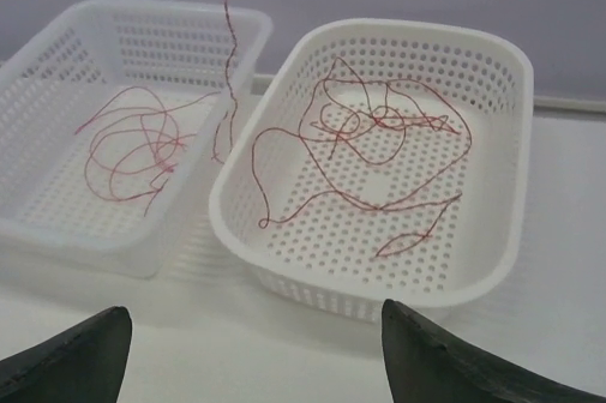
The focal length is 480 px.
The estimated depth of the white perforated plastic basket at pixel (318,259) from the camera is 0.44 metres.
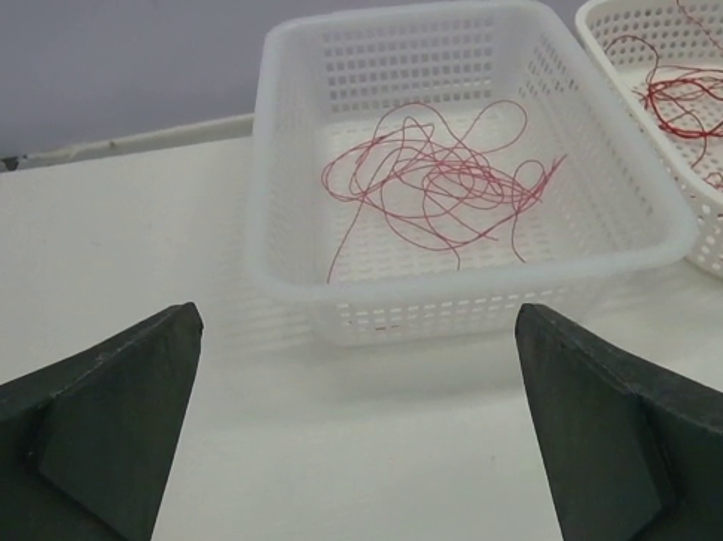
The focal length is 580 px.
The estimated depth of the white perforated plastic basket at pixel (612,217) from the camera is 0.40 metres.
